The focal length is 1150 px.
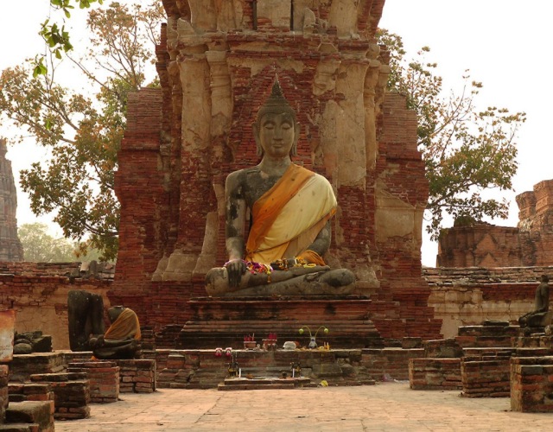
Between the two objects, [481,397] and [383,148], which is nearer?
[481,397]

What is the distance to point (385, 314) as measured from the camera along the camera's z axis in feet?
61.4

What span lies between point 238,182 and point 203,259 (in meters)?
2.19

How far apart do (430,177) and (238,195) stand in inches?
551

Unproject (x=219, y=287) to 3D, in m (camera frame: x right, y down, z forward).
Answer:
(-0.75, 0.95, 15.29)

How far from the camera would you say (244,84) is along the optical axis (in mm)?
18125

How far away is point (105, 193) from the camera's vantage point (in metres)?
28.9

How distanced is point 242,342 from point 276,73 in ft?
17.4

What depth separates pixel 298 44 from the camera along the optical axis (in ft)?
59.7

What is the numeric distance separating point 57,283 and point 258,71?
7053mm

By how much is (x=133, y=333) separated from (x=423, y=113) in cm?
1983

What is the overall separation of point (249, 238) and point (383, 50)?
579 centimetres

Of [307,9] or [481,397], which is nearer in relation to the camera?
[481,397]

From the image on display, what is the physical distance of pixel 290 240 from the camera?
53.0 ft

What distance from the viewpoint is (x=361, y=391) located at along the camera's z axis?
11.2 metres

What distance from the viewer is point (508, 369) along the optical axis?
10.1 metres

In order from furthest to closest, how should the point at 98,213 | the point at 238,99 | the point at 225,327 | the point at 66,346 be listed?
1. the point at 98,213
2. the point at 66,346
3. the point at 238,99
4. the point at 225,327

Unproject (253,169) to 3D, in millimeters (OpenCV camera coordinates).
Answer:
(-330, -665, 16500)

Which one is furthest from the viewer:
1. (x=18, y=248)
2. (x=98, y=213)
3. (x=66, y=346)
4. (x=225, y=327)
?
(x=18, y=248)

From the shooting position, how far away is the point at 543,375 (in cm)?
816

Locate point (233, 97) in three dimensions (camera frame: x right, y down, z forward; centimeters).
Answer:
(-68, -188, 1819)

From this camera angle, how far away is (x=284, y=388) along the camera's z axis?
11383mm

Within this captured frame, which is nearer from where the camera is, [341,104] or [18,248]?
[341,104]
